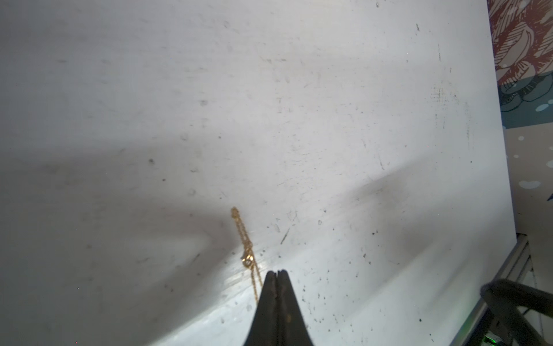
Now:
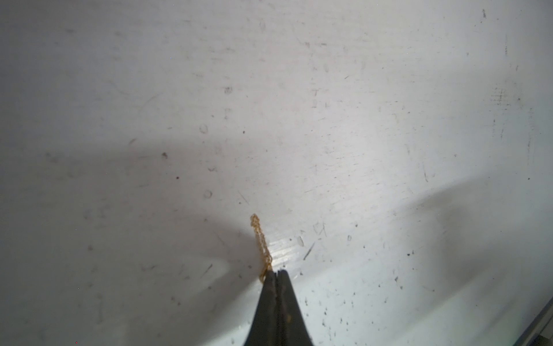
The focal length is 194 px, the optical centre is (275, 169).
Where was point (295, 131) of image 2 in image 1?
[265, 133]
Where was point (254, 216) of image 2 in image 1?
[234, 209]
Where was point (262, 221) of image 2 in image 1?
[241, 213]
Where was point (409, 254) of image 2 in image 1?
[373, 233]
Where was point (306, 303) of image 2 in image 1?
hidden
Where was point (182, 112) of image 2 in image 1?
[164, 123]
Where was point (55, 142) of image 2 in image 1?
[53, 155]
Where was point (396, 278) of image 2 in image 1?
[364, 255]
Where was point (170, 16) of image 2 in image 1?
[149, 43]
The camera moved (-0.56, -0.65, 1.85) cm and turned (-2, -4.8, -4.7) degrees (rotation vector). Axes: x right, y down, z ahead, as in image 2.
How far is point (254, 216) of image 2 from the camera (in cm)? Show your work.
Same point in image 1: (234, 209)
Lens distortion: small
With the camera's turn undone = (234, 209) rotated by (2, 4.8, 4.7) degrees = (248, 199)
Disparity in y = 199 − 216 = -17 px
Pixels from centre = 199 − 169 = 30 px
Depth = (focal length × move down − pixels from centre × move ahead) ÷ disparity = (194 × (-0.65) − 30 × 1.85) ÷ (-17) = (-126.1 − 55.5) ÷ (-17) = -181.6 ÷ (-17) = 10.7 cm
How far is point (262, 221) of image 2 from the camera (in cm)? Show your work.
Same point in image 1: (241, 213)
Lens distortion: small
With the camera's turn undone = (241, 213) rotated by (2, 4.8, 4.7) degrees = (255, 203)
Disparity in y = 203 − 221 = -18 px
Pixels from centre = 203 − 169 = 34 px
Depth = (focal length × move down − pixels from centre × move ahead) ÷ disparity = (194 × (-0.65) − 34 × 1.85) ÷ (-18) = (-126.1 − 62.9) ÷ (-18) = -189 ÷ (-18) = 10.5 cm
